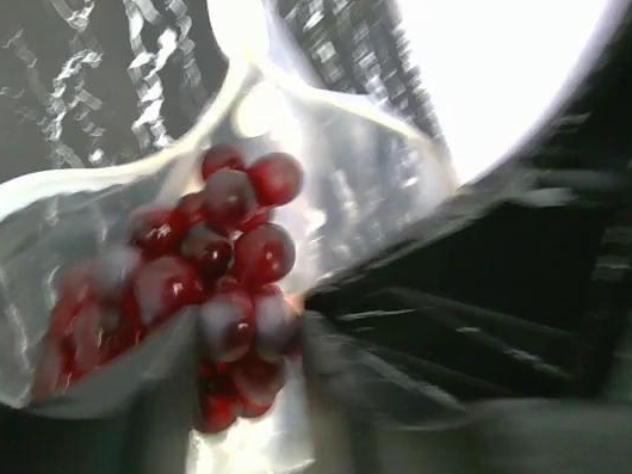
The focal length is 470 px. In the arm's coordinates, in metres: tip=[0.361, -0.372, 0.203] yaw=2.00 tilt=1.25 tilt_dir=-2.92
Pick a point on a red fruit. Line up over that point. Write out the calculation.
Red fruit: at (264, 252)
Where the gripper would land: (251, 323)
Offset right in the image ≈ -0.003 m
Offset up in the image ≈ 0.020 m
Image right, in the arm's axes = (cos(yaw), sin(yaw)) = (cos(2.00), sin(2.00)) = (-0.416, 0.909)
Image up, in the arm's axes = (-sin(yaw), cos(yaw)) = (-0.909, -0.416)
Move = offset right · image right + offset up · image up = -0.003 · (-0.416, 0.909) + 0.020 · (-0.909, -0.416) = (-0.017, -0.011) m
Goal = tip + move = (0.361, -0.372) + (-0.017, -0.011) = (0.344, -0.383) m
Distance to move = √((-0.017)² + (-0.011)²) = 0.02025 m
Lined up before the move (within 0.02 m)? 0.02025 ≥ 0.02, so no
